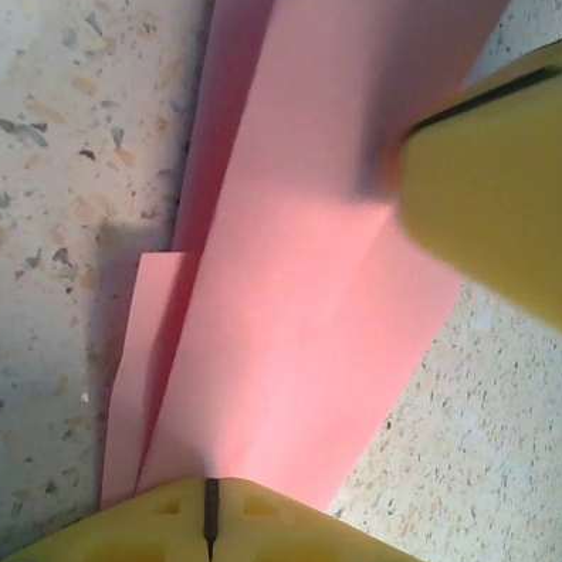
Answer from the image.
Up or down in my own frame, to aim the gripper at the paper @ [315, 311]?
Up
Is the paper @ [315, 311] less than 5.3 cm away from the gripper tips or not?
Yes
